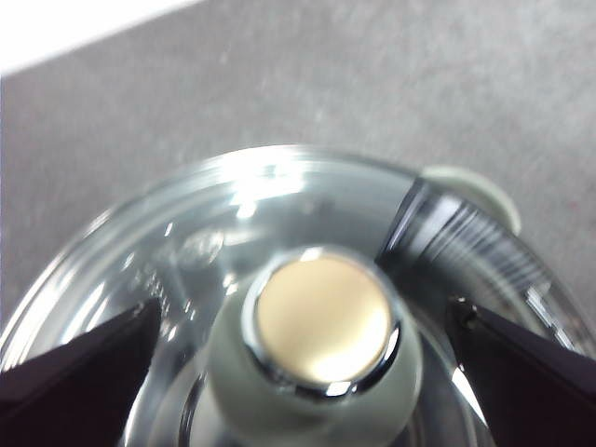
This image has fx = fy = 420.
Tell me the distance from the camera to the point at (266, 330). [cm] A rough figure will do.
13

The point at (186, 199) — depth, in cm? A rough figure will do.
22

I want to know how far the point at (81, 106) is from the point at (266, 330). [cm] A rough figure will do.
45

